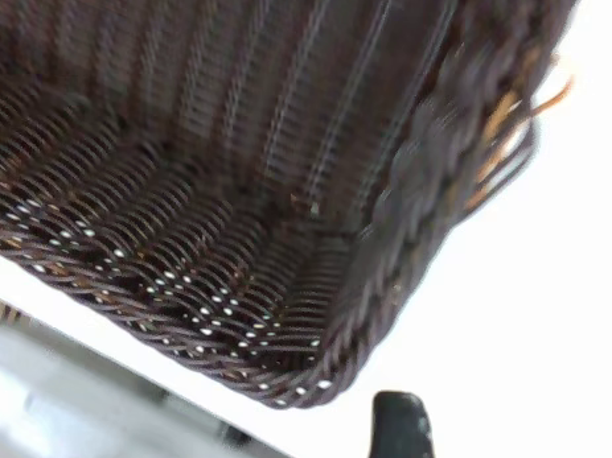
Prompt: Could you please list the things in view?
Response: A dark brown woven basket, a white surface, a black gripper-like tip and a blurry grey area beyond the edge.

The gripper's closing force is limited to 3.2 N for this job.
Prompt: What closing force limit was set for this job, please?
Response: 3.2 N

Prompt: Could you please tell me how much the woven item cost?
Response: I can't tell its price from the photo.

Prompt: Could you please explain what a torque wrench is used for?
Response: It is used to tighten a bolt or nut to a specific torque.

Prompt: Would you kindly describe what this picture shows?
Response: It shows a close, slightly blurry view of an empty-looking dark brown woven basket on a white surface, with a black object at the bottom edge.

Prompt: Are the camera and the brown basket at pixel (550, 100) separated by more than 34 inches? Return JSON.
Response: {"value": false}

